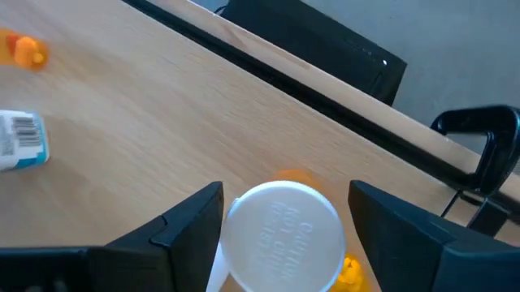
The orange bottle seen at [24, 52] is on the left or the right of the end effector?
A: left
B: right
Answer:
A
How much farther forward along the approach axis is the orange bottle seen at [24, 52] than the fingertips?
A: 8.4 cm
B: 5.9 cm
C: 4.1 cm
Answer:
A
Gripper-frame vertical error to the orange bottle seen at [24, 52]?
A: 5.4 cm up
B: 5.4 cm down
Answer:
A
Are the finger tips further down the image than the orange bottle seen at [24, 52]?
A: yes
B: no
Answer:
A
